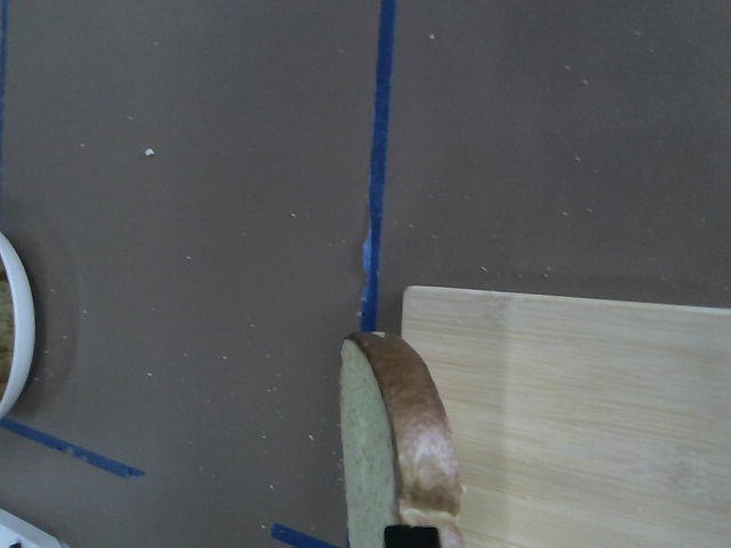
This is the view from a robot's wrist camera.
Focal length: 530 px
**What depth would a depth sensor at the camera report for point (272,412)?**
About 336 mm from the camera.

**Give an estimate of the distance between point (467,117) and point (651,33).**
Just about 88 mm.

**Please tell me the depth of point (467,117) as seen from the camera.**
I'd estimate 274 mm.

